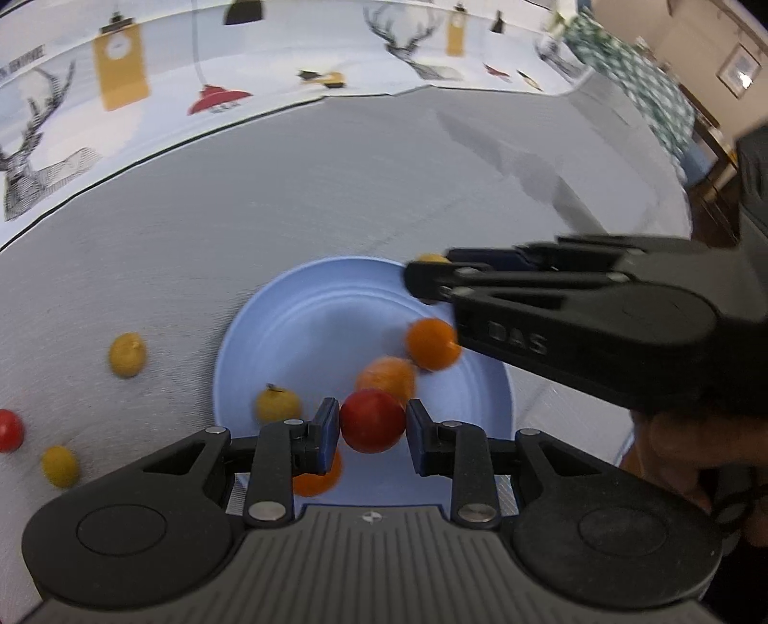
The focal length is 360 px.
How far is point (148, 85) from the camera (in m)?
0.30
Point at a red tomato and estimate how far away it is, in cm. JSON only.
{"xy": [372, 419], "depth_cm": 13.8}
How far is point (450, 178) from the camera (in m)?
0.38
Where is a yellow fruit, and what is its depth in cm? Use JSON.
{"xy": [129, 349], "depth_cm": 19.0}
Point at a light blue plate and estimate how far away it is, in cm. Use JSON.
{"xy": [321, 321], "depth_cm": 25.0}
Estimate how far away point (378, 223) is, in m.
0.32
